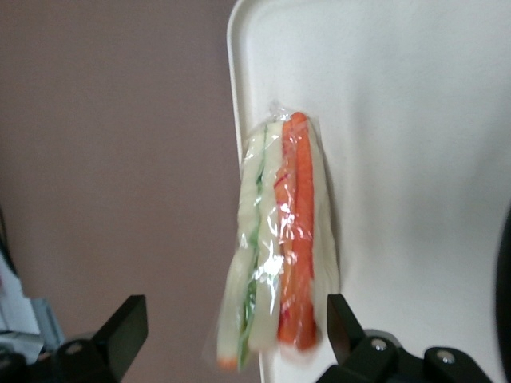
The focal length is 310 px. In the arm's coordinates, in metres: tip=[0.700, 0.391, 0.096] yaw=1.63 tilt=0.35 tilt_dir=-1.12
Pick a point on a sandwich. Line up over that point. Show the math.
Sandwich: pixel (279, 239)
Going straight down, the gripper lands at: (253, 276)
Gap right in the image ≈ 0.011 m
Gap up in the image ≈ 0.019 m
Image right, in the arm's axes = (cos(yaw), sin(yaw)) = (cos(1.63), sin(1.63)) = (-0.059, 0.998)
Image up, in the arm's axes = (-sin(yaw), cos(yaw)) = (-0.998, -0.059)
Move = gap right × image right + gap up × image up = 0.011 × (-0.059, 0.998) + 0.019 × (-0.998, -0.059) = (-0.020, 0.010) m
Goal = tip + move = (0.700, 0.391) + (-0.020, 0.010) = (0.680, 0.401) m
Length of the move = √((-0.020)² + 0.010²) = 0.022 m
Lined up before the move (within 0.02 m)? 0.022 ≥ 0.02, so no
